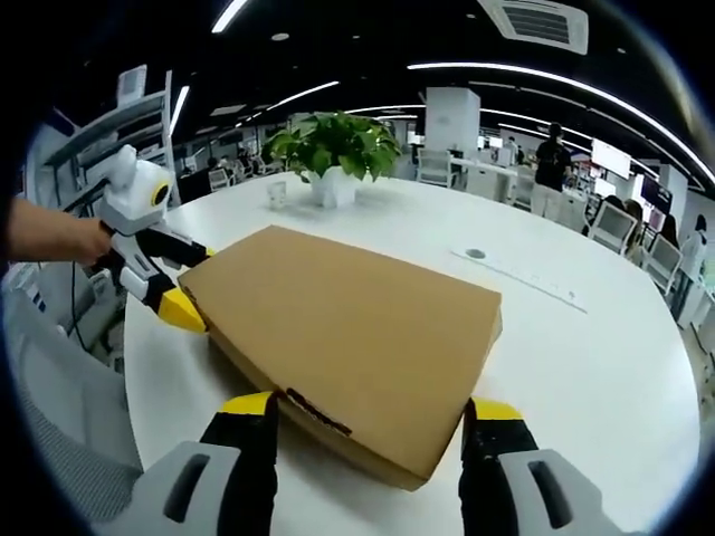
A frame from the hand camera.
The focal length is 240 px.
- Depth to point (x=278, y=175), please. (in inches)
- Around 57.2 inches.
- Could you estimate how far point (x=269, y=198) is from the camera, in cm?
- Around 68.9 centimetres.
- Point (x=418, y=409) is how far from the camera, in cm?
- Around 9.4 centimetres.
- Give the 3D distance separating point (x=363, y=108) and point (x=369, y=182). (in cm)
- Around 582.1 centimetres.
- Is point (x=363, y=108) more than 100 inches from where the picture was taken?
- Yes.
